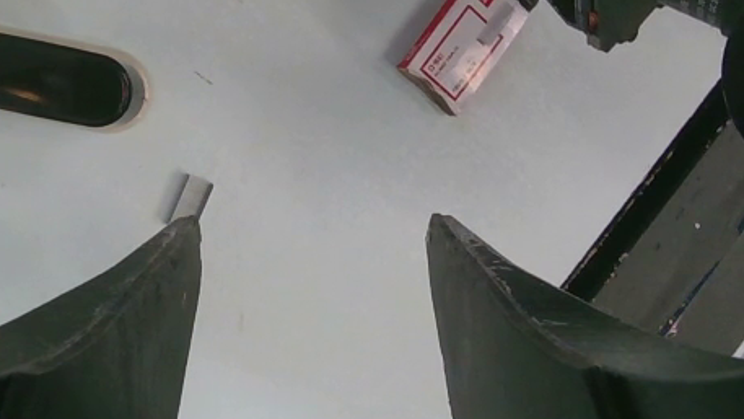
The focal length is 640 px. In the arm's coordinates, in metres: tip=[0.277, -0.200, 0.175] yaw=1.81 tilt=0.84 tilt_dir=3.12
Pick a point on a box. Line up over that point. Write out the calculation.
Box: at (482, 18)
Going straight down, the gripper lands at: (226, 172)
Error right in the image: about 0.130 m
Error up in the image: about 0.075 m
Image right, in the arm's axes = (cos(yaw), sin(yaw)) = (cos(1.81), sin(1.81)) = (-0.237, 0.972)
Image up, in the arm's axes = (-sin(yaw), cos(yaw)) = (-0.972, -0.237)
Move = error right * image right + error up * image up = 0.130 * (-0.237, 0.972) + 0.075 * (-0.972, -0.237) = (-0.104, 0.109) m
Goal = tip + move = (0.277, -0.200) + (-0.104, 0.109) = (0.173, -0.091) m
Distance to move = sqrt((-0.104)^2 + 0.109^2) = 0.151 m
Lined up already (within 0.02 m)? 0.151 >= 0.02, so no
